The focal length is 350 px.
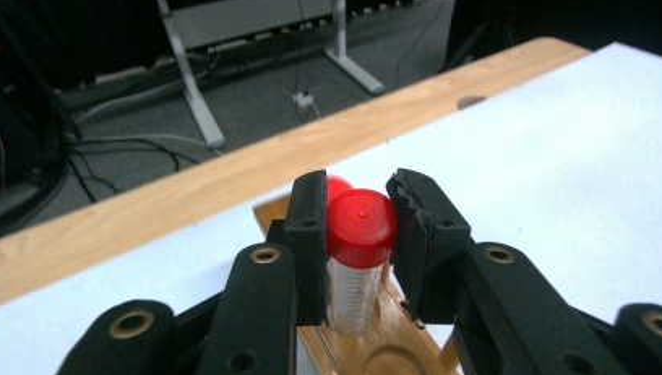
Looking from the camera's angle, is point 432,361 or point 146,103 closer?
point 432,361

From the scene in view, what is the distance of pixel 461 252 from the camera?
2.91 inches

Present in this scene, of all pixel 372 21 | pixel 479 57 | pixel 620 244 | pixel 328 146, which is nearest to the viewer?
pixel 620 244

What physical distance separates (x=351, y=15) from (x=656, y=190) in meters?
2.187

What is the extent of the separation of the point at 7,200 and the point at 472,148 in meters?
1.535

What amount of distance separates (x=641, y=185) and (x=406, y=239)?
1.092 ft

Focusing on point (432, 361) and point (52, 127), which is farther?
point (52, 127)

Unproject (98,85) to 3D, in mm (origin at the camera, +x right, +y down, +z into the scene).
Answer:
(-1167, -513, 1745)

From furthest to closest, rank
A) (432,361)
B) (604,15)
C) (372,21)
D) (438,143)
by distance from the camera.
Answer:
(372,21) > (604,15) > (438,143) > (432,361)

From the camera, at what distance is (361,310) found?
0.109 m

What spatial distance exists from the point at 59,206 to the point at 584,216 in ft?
4.804

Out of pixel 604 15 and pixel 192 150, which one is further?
pixel 192 150

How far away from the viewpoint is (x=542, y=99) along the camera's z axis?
403 millimetres

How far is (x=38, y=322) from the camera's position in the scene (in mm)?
237

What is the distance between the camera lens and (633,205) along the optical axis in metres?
0.290

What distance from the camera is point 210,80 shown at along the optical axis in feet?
5.728

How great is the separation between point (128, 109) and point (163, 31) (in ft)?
1.547

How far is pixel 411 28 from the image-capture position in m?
2.086

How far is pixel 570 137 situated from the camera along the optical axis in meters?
0.355

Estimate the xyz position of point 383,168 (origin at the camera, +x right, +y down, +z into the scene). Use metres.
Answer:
(0.049, -0.018, 0.332)

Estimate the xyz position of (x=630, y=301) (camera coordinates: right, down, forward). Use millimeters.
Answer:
(198, 75, 232)

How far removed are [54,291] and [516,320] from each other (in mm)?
310

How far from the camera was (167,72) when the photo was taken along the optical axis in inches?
71.65
